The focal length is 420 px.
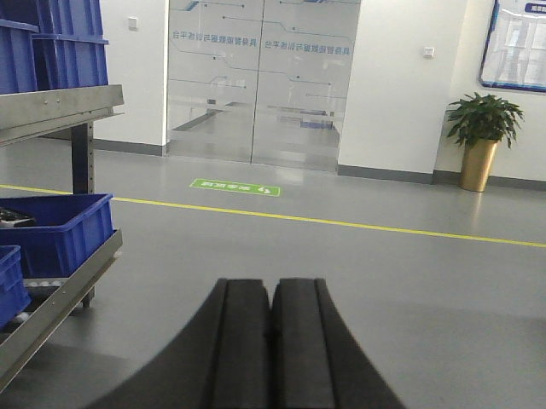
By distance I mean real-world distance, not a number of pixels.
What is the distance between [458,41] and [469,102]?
1.862ft

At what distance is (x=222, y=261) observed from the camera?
2.171 metres

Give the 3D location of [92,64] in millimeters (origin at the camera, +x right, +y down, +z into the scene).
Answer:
(-532, -377, 1287)

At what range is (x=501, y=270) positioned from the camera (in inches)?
93.71

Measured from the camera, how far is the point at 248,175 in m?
3.874

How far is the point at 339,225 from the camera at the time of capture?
2834mm

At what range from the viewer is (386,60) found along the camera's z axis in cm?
394.7

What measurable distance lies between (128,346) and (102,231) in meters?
0.416

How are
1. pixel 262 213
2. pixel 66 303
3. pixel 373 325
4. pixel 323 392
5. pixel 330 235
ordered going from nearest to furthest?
pixel 323 392 → pixel 66 303 → pixel 373 325 → pixel 330 235 → pixel 262 213

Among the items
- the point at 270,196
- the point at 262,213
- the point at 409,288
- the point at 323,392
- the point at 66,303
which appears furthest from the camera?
the point at 270,196

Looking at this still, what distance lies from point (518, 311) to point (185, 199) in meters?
2.128

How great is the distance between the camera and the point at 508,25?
13.174 feet

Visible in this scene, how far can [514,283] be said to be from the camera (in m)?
2.236

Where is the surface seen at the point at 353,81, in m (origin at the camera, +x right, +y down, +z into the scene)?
(0.828, -1.012, 4.021)

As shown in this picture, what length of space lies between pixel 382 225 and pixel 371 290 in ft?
3.176

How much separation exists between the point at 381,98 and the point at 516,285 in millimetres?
2283

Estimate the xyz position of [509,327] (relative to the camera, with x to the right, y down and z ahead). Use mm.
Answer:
(1040, 603, 1821)

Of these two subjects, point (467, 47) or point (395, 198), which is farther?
point (467, 47)

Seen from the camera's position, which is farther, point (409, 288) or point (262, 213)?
point (262, 213)

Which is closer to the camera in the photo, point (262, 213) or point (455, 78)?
point (262, 213)

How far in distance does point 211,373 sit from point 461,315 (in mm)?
2065

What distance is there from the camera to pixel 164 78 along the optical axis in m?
4.129

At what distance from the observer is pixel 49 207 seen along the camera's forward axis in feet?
4.897
